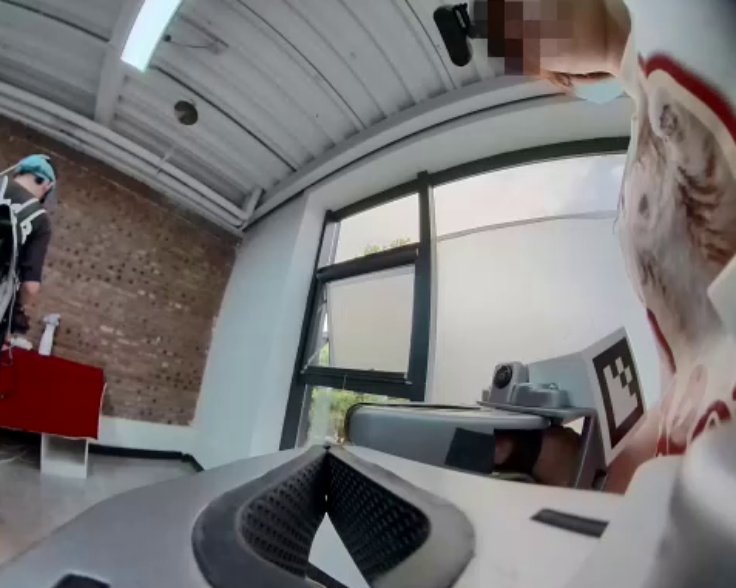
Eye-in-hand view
[request] Distance of the spot at pixel 232,312 from the lens, in metres? Return JSON.
[reply] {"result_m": 2.06}
[request] Figure out whether the spot at pixel 437,249 or the spot at pixel 207,145 is nearer the camera. Return JSON.
[reply] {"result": "spot at pixel 437,249"}
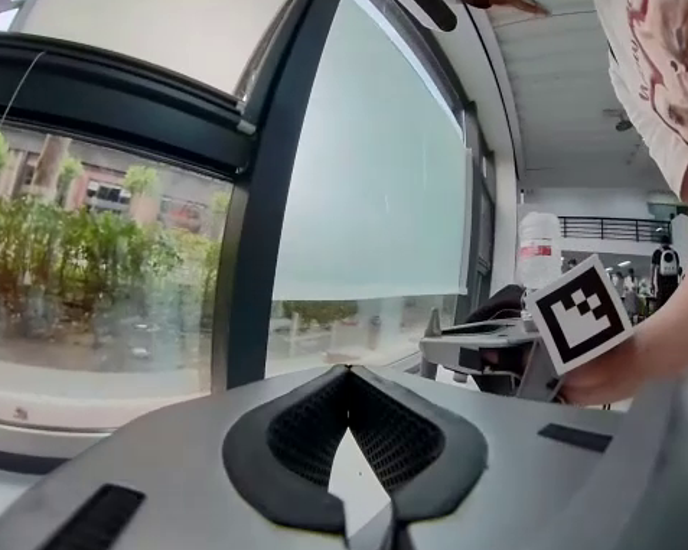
[request] Distance of the spot at pixel 351,282 from the lens, in metres? Return JSON.
[reply] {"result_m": 0.73}
[request] Figure out whether the spot at pixel 489,251 or the spot at pixel 303,152 is nearer the camera. Return JSON.
[reply] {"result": "spot at pixel 303,152"}
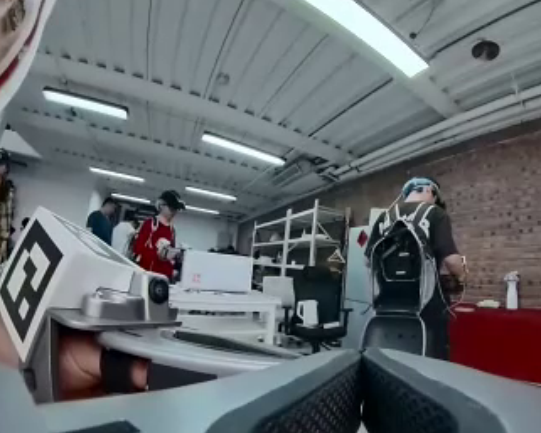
[request] Distance of the spot at pixel 152,88 from the lens, in metres? Return JSON.
[reply] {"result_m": 2.98}
